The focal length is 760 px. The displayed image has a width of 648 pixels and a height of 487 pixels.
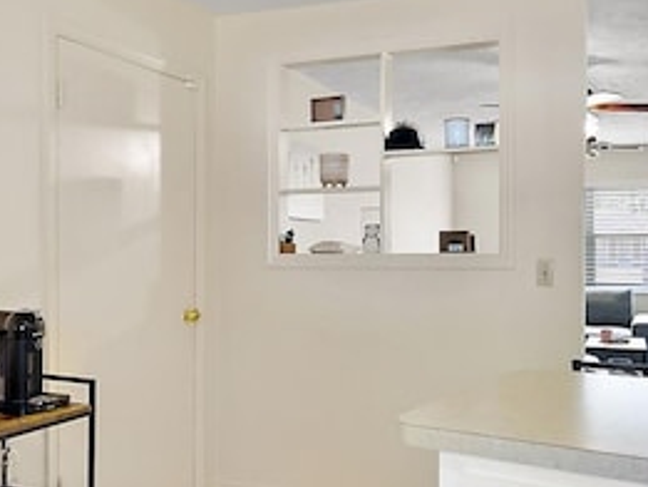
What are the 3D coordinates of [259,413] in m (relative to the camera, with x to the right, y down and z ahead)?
(-0.31, 0.82, 3.71)

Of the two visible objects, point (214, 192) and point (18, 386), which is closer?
point (18, 386)

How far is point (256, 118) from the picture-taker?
12.0ft

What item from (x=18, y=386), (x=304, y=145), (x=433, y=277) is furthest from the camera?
(x=304, y=145)

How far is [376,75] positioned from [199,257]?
1.64m

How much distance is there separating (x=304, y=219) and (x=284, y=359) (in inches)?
33.3

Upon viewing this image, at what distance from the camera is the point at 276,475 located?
368 centimetres

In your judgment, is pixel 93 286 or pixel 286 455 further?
pixel 286 455

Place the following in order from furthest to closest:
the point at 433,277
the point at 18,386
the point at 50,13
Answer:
the point at 433,277
the point at 50,13
the point at 18,386

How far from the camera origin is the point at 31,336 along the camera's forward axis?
221cm

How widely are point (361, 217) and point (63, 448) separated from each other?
2766 millimetres

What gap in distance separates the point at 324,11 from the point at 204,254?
1290 mm

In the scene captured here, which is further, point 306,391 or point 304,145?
point 304,145

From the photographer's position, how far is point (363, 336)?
11.5ft

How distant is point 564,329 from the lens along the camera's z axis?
123 inches

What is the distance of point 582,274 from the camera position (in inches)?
122

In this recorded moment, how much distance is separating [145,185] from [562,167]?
1.76 m

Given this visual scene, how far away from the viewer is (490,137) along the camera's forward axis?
11.9ft

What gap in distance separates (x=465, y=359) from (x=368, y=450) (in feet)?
2.09

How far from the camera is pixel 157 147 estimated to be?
336 cm

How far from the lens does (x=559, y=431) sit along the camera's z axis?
1.37m

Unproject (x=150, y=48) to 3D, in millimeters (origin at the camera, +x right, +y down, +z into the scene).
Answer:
(-749, -846, 3293)

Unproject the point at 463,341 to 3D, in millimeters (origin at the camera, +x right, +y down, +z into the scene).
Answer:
(608, 424, 3312)
